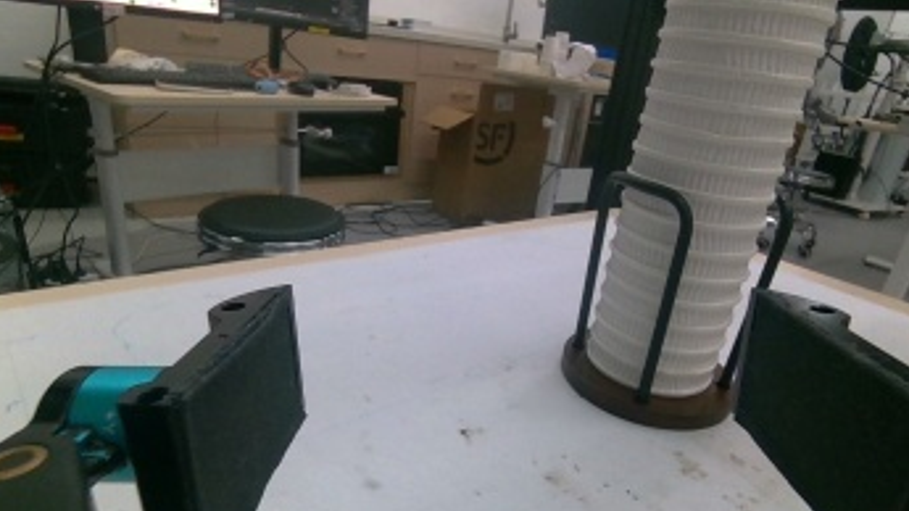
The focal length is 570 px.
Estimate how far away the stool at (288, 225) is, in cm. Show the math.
Physical span ~ 29.6 cm
Edge pixels: (198, 225), (343, 225)
Span in pixels = 343 - 198 = 145 px
Depth = focal length * physical span / span in pixels = 570 * 29.6 / 145 = 116.4 cm
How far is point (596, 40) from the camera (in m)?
2.851
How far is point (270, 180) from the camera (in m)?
1.996
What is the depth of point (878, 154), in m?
3.883
